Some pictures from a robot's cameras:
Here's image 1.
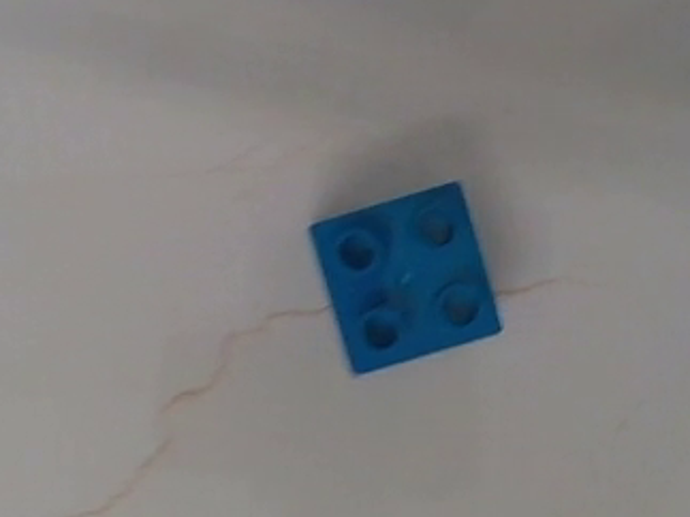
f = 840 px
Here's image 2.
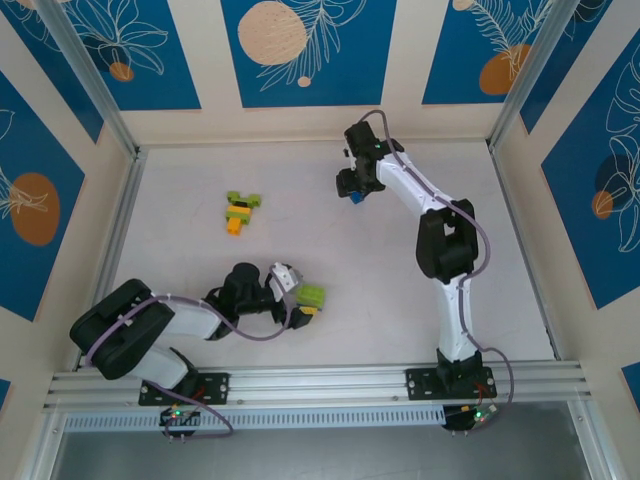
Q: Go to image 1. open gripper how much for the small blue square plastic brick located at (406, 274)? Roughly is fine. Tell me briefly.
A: The small blue square plastic brick located at (406, 274) measures 3 centimeters across.
